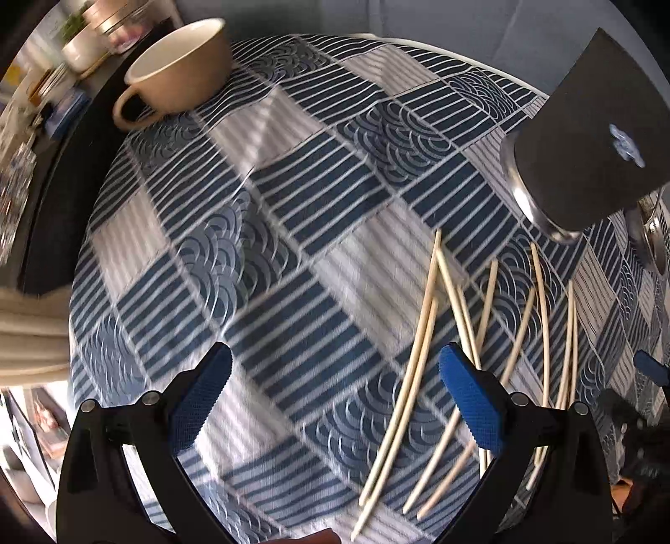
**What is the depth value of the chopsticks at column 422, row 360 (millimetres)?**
137 mm.

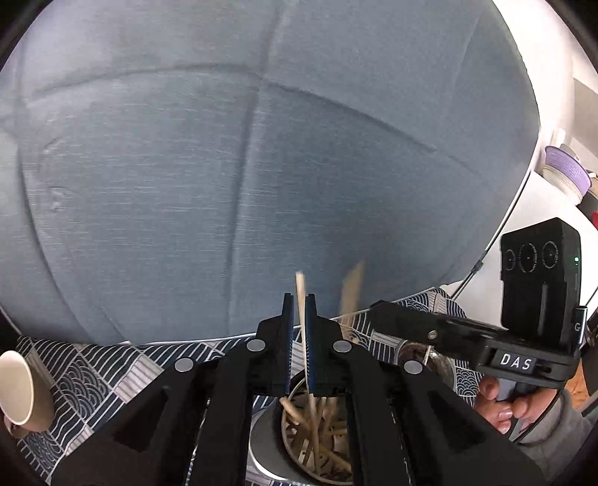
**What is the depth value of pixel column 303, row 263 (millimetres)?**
274 mm.

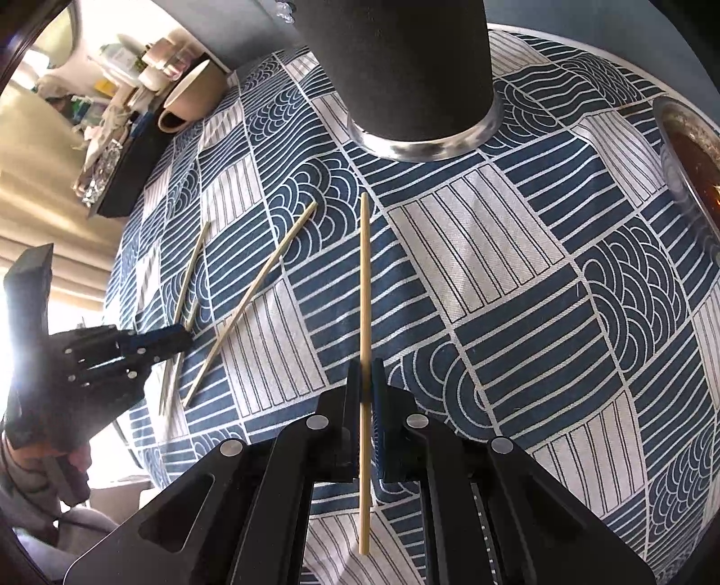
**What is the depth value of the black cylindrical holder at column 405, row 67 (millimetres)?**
96 mm.

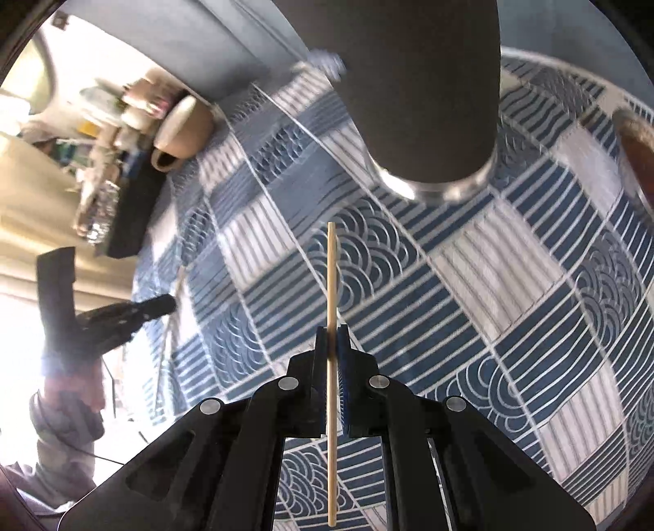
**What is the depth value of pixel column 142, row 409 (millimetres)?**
292 mm.

